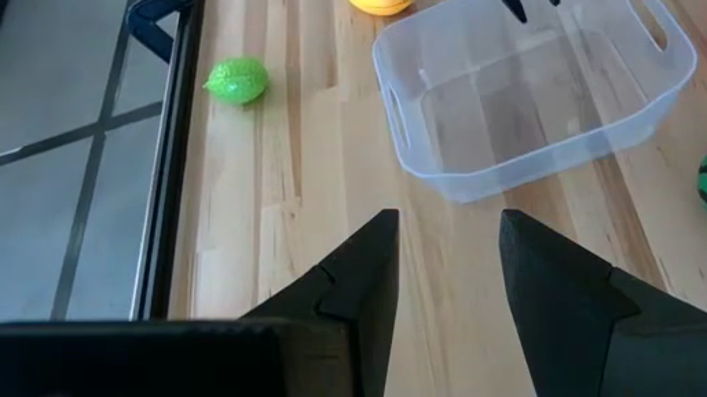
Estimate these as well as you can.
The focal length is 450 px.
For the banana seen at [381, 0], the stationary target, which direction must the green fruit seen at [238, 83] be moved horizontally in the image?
Right
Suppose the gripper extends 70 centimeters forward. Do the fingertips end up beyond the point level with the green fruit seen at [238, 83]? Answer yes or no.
Yes
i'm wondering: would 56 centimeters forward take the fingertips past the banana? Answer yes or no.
Yes
